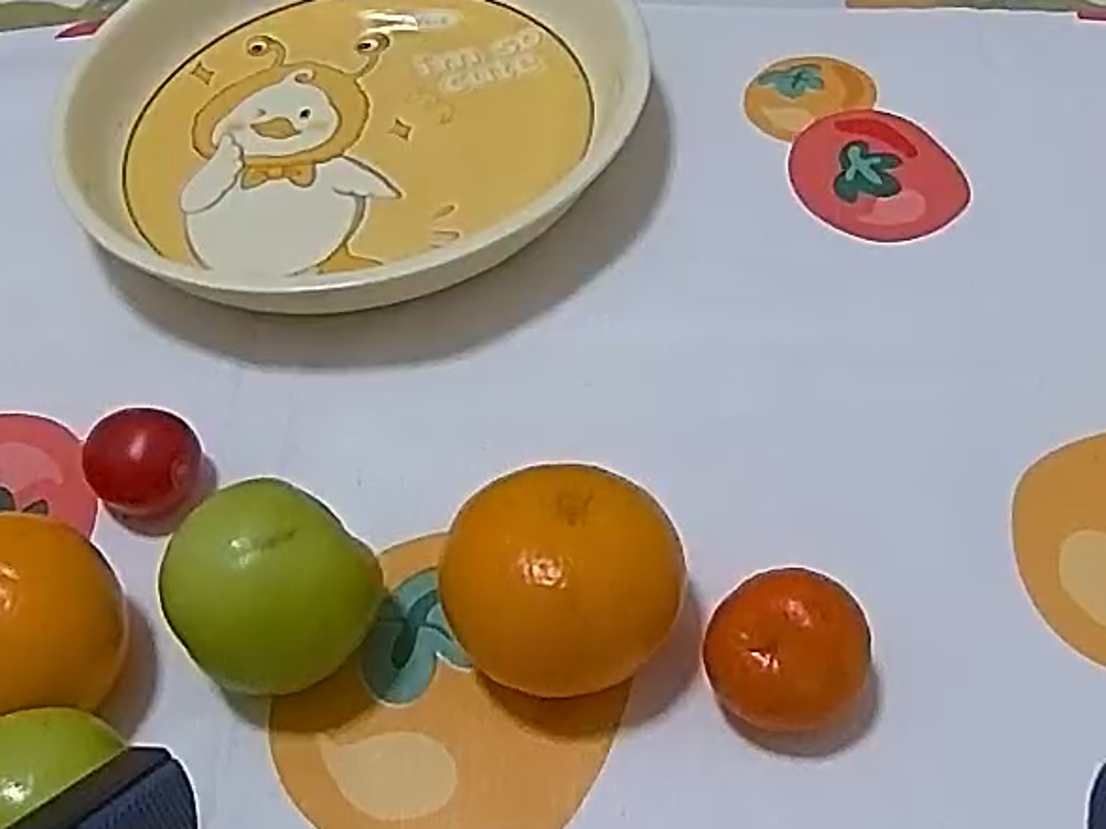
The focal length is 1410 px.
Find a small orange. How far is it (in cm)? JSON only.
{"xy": [8, 610], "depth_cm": 31.1}
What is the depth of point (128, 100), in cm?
47.0
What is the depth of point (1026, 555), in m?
0.368
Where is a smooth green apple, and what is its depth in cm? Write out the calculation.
Position in the image: (269, 593)
Endpoints: (189, 513), (340, 663)
Span in the image = √((340 − 189)² + (663 − 513)²) = 213 px
Actual span ≈ 5.1 cm
Distance from the camera = focal length × actual span ÷ span in the image = 1410 × 5.1 ÷ 213 = 33.8 cm
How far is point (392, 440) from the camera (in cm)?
39.6
